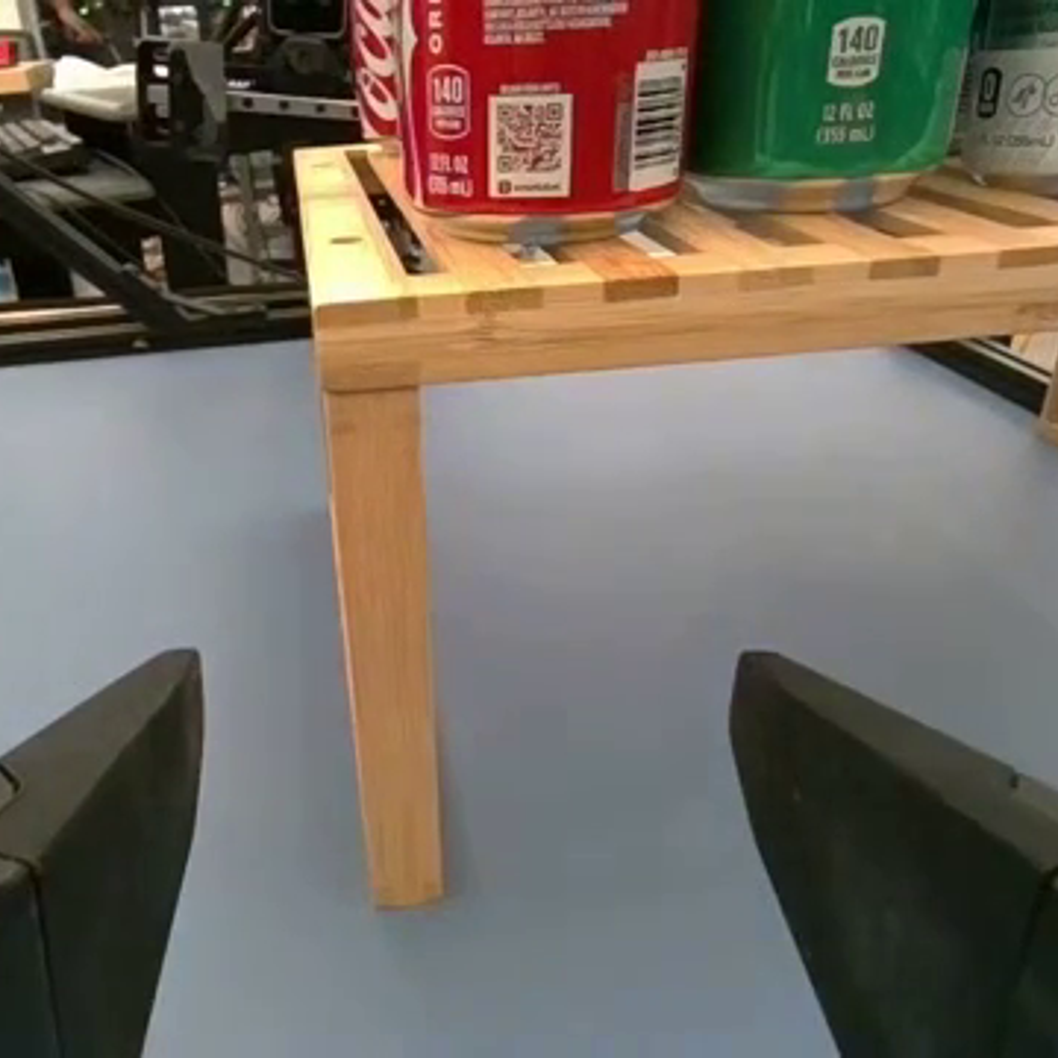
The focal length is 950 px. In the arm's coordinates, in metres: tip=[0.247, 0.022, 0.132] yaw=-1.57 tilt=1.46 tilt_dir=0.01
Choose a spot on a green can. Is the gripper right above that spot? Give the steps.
Green can: pixel (827, 92)
Going straight down, the gripper lands: below the image
Offset right in the image: about 0.088 m
Offset up in the image: about 0.140 m
Image right, in the arm's axes = (cos(yaw), sin(yaw)) = (cos(-1.57), sin(-1.57)) = (0.001, -1.000)
Image up, in the arm's axes = (-sin(yaw), cos(yaw)) = (1.000, 0.001)
Move = offset right * image right + offset up * image up = 0.088 * (0.001, -1.000) + 0.140 * (1.000, 0.001) = (0.140, -0.088) m
Target = tip + move = (0.247, 0.022) + (0.140, -0.088) = (0.387, -0.066) m
Distance to move = sqrt(0.140^2 + (-0.088)^2) = 0.165 m
Lined up (within 0.02 m)? 0.165 >= 0.02, so no
